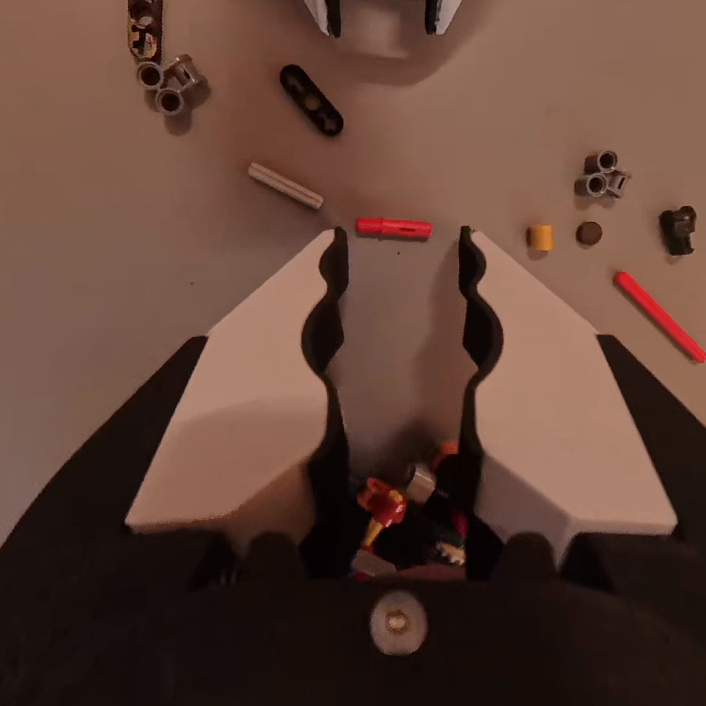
Along the camera's viewing axis, the surface at (38, 539) is 69 mm out.
Relative to the camera, the surface at (190, 205) sits at a depth of 149 mm.
The direct distance between the surface at (579, 57) and the surface at (170, 459) works out to 158 mm.
In this image, the depth of the surface at (579, 57) is roughly 138 mm.
The camera sees the surface at (606, 456) at a depth of 70 mm.
Relative to the camera, the surface at (170, 459) sits at a depth of 76 mm.
The camera is separated from the surface at (111, 368) by 164 mm.
